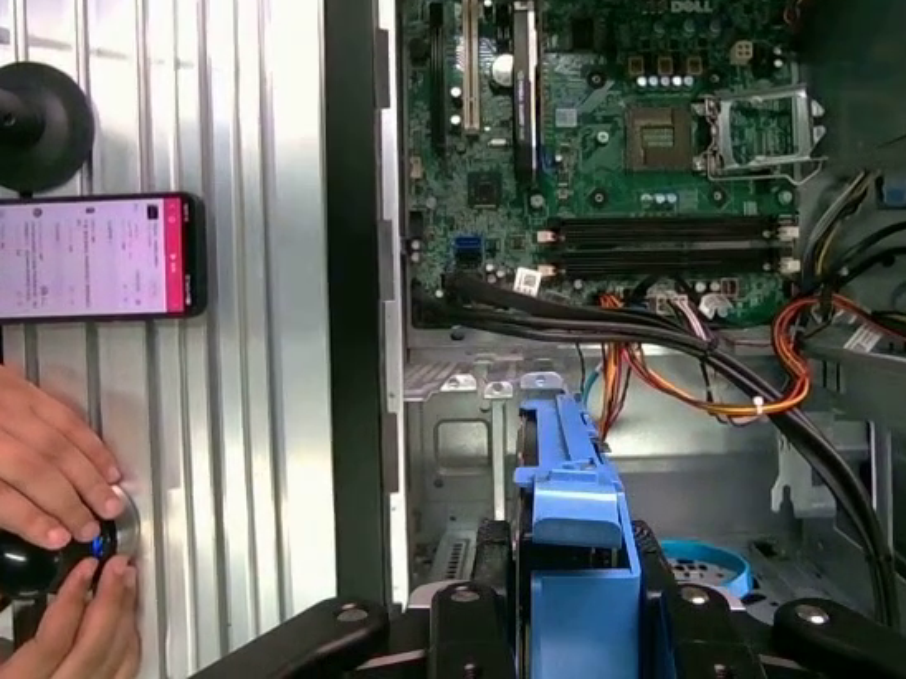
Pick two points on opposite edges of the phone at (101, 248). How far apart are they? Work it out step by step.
True span ≈ 7.8 cm
Endpoints: (99, 197), (105, 319)
Span in the image = √((105 - 99)² + (319 - 197)²) = 122 px
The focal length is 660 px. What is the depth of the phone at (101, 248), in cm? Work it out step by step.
Distance from the camera = focal length · true span / span in the image = 660 · 7.8 / 122 = 42.2 cm
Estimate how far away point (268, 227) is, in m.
0.424
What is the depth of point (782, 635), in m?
0.104
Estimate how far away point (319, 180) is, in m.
0.425
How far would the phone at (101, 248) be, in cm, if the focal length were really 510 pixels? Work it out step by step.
Distance from the camera = focal length · true span / span in the image = 510 · 7.8 / 122 = 32.6 cm
